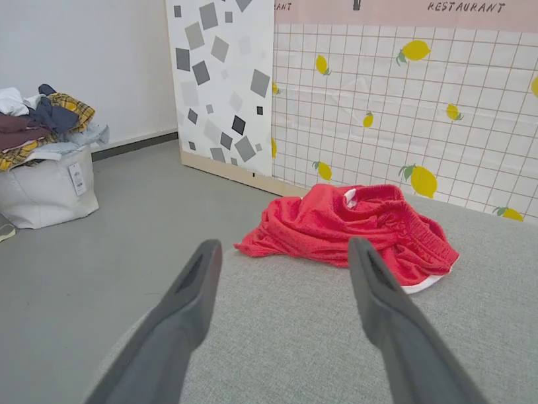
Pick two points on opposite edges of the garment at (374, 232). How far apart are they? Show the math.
True span ~ 20.7 cm
Edge pixels: (267, 208), (455, 251)
Span in the image = sqrt((455 - 267)**2 + (251 - 208)**2) = 193 px
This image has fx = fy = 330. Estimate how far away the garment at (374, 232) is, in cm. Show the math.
Depth = focal length * true span / span in the image = 330 * 20.7 / 193 = 35.4 cm
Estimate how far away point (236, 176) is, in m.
1.454
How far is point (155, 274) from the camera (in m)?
0.948
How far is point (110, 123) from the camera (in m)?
1.668
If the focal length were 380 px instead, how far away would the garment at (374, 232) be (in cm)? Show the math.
Depth = focal length * true span / span in the image = 380 * 20.7 / 193 = 40.8 cm
